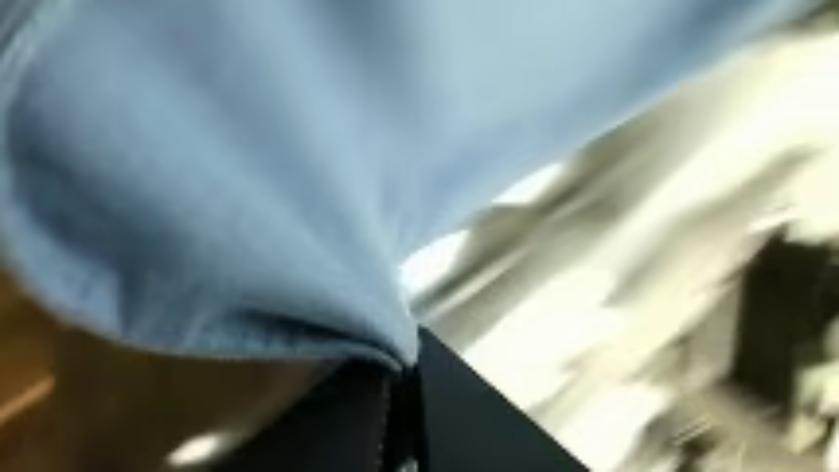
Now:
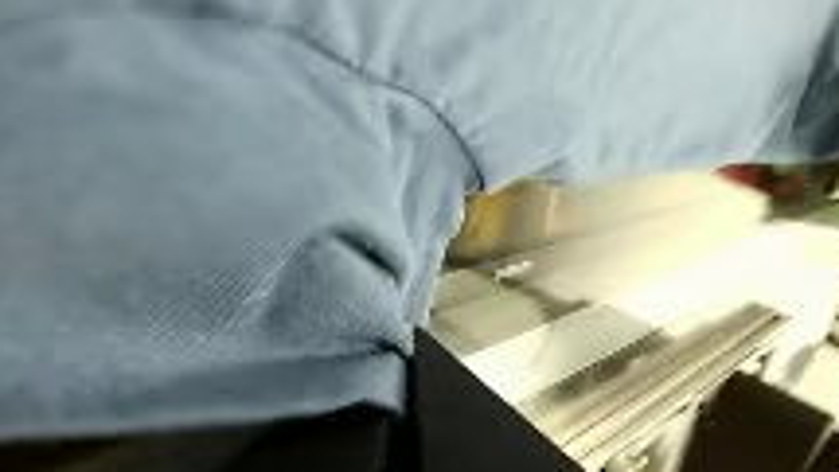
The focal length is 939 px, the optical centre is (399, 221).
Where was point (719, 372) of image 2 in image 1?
[724, 248]
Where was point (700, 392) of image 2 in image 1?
[709, 272]
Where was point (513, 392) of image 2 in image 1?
[519, 359]
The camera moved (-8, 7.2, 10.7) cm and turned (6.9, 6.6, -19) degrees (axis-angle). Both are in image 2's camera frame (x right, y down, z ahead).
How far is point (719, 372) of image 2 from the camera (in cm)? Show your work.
In image 1: (724, 248)
Lens distortion: small
With the camera's turn undone = (724, 248) rotated by (-6.9, -6.6, 19) degrees = (569, 443)
Shift in x = 569 − 719 = -150 px
Pixels from centre = 569 − 399 = 170 px
Depth = (focal length × move right − pixels from centre × move ahead) / shift = (939 × (-8) − 170 × 10.7) / (-150) = (-7512 − 1819) / (-150) = -9331 / (-150) = 62.2 cm
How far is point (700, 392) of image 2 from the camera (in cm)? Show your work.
In image 1: (709, 272)
Lens distortion: small
With the camera's turn undone = (709, 272) rotated by (-6.9, -6.6, 19) degrees = (548, 462)
Shift in x = 548 − 700 = -152 px
Pixels from centre = 548 − 399 = 149 px
Depth = (focal length × move right − pixels from centre × move ahead) / shift = (939 × (-8) − 149 × 10.7) / (-152) = (-7512 − 1594.3) / (-152) = -9106.3 / (-152) = 59.9 cm
